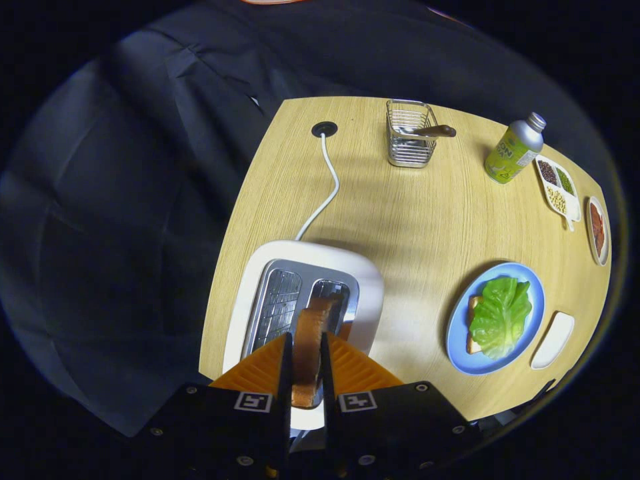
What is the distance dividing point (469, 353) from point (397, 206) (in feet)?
0.96

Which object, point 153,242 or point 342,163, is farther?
point 153,242

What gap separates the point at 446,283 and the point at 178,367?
812 mm

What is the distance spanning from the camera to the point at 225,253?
1.253ft

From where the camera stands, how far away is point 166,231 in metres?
0.52

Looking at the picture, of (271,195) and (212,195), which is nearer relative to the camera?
(271,195)

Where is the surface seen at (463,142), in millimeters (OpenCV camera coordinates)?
(287, -225, 324)

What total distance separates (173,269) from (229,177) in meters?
0.40

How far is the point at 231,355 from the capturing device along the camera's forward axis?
6.75 inches

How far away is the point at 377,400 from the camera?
6.1cm

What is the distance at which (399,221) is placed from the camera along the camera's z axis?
0.32m

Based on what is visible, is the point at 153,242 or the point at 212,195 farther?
the point at 212,195

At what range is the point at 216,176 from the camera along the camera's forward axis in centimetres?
65.8

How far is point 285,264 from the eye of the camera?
0.601ft

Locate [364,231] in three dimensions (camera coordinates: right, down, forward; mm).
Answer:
(68, -15, 330)

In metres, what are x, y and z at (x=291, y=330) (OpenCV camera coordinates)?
(-0.024, 0.088, 0.171)

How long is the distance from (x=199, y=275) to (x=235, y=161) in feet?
1.55

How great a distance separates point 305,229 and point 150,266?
474 mm

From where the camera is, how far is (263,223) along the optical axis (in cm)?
37.6

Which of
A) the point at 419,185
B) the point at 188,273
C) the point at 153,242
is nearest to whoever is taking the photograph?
the point at 419,185

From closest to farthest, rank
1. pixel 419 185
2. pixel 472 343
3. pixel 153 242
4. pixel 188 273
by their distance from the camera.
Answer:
pixel 472 343 < pixel 419 185 < pixel 153 242 < pixel 188 273

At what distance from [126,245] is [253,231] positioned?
37.9cm

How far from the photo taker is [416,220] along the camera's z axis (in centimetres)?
31.4
